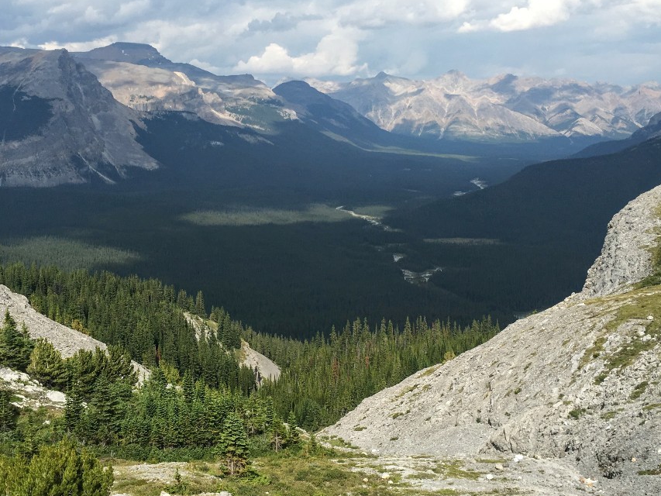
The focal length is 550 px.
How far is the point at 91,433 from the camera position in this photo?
228ft

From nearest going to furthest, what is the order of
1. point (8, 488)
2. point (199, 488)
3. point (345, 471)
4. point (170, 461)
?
point (8, 488), point (199, 488), point (345, 471), point (170, 461)

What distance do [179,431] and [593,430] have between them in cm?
5069

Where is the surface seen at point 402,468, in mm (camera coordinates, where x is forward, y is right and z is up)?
(57427, 7020, -21939)

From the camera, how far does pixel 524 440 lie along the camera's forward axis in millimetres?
59209

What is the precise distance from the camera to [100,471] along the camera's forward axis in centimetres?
4184

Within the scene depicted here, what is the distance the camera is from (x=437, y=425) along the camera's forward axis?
77796 mm

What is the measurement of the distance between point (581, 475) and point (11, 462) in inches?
1801

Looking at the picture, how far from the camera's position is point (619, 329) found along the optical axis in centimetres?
6527

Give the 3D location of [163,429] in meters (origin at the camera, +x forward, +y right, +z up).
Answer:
(74.42, -22.73, -24.36)

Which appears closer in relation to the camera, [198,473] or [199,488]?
[199,488]

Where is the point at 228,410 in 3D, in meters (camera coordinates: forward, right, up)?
(77.73, -14.40, -22.55)

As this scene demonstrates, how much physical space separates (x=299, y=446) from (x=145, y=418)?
21.6 m

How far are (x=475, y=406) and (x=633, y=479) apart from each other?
32107mm

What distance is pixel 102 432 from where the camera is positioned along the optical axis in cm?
7017

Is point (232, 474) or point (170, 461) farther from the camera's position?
point (170, 461)

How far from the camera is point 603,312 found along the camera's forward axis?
72969mm

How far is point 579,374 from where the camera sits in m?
62.6

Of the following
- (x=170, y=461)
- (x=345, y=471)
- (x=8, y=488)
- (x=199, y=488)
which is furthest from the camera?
(x=170, y=461)

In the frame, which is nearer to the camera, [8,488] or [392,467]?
[8,488]

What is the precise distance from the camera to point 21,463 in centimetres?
4046

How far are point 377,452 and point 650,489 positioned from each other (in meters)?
39.4

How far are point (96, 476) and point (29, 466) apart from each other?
478 centimetres
